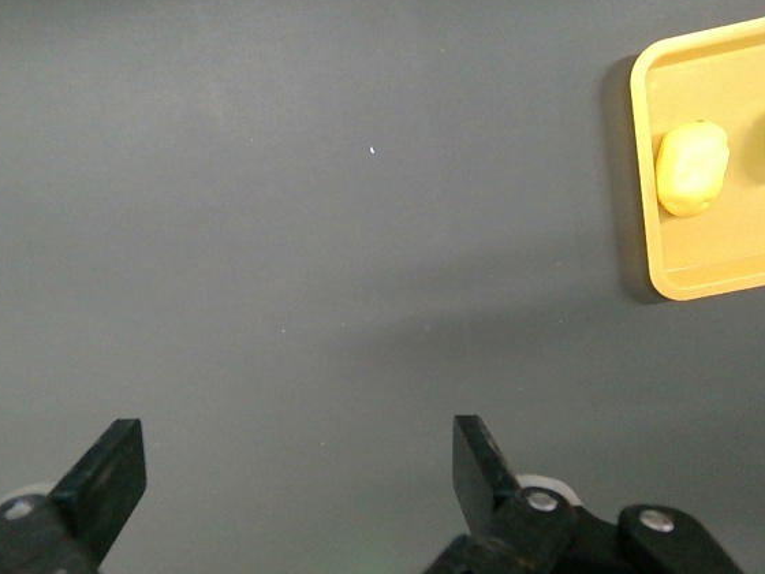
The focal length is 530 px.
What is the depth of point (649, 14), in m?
0.517
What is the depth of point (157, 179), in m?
0.557
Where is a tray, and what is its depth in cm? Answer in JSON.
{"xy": [706, 74], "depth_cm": 52.1}
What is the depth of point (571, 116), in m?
0.536
